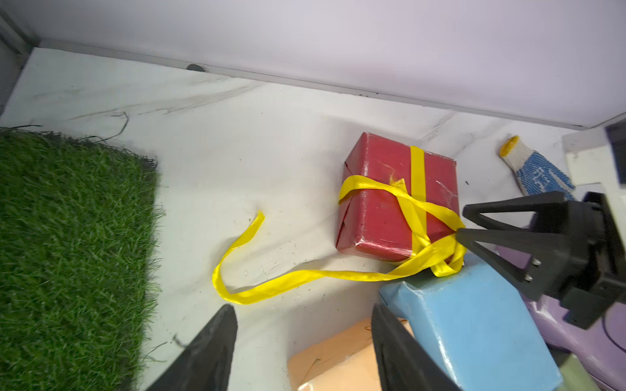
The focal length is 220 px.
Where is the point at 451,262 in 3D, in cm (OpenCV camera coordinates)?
(15.6, 7.1, 23.9)

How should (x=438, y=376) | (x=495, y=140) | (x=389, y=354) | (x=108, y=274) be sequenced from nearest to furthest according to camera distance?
1. (x=438, y=376)
2. (x=389, y=354)
3. (x=108, y=274)
4. (x=495, y=140)

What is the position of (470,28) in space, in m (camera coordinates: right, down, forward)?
(0.246, -0.233, 0.333)

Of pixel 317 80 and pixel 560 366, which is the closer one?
pixel 560 366

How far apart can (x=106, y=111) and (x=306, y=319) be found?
0.362m

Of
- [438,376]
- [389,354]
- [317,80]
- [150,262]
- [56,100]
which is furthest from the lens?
[317,80]

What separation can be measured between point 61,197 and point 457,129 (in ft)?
1.952

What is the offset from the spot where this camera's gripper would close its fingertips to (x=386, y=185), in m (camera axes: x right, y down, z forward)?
(0.090, -0.058, 0.158)

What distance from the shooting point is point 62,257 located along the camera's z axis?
0.705 ft

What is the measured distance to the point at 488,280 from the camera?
24.5cm

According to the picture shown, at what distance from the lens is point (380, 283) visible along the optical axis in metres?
0.297

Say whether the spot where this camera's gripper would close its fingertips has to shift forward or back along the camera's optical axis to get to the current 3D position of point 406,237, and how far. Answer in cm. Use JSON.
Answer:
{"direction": "forward", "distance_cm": 14.9}

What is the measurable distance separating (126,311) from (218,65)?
352 mm

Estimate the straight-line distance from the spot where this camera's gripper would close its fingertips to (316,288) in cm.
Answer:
19.4

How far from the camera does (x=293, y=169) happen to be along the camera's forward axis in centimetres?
32.4

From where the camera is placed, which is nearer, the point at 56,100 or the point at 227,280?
the point at 227,280

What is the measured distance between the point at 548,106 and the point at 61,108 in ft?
2.905

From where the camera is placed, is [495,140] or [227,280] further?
[495,140]

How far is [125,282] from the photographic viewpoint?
22.9 cm

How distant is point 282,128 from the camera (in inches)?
13.47

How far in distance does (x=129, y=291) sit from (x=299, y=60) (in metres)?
0.380

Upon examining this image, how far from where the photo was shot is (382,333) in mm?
86

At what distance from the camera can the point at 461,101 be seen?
1.545 feet

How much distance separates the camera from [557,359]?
0.825 feet

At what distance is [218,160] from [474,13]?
412 mm

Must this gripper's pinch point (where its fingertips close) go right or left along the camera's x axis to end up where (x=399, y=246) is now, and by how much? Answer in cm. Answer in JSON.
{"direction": "right", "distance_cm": 9.9}

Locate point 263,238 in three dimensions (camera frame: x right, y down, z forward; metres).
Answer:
(-0.057, 0.055, 0.284)
